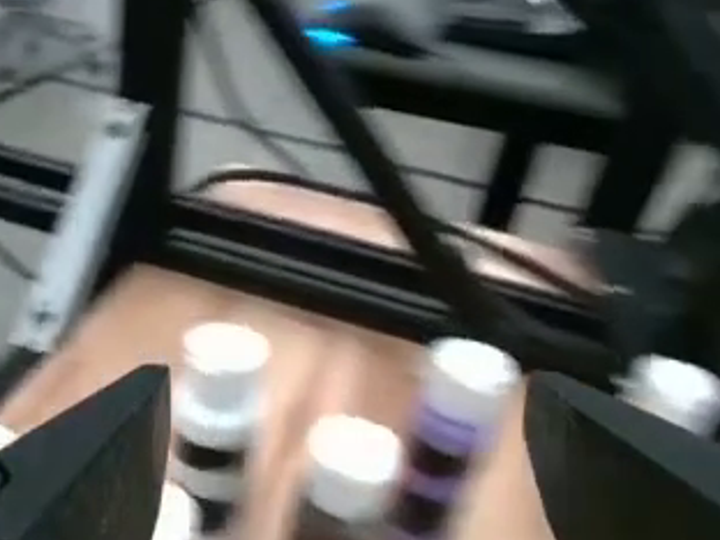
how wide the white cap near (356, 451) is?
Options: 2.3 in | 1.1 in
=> 1.1 in
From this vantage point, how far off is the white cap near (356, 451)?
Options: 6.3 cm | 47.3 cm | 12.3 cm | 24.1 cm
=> 24.1 cm
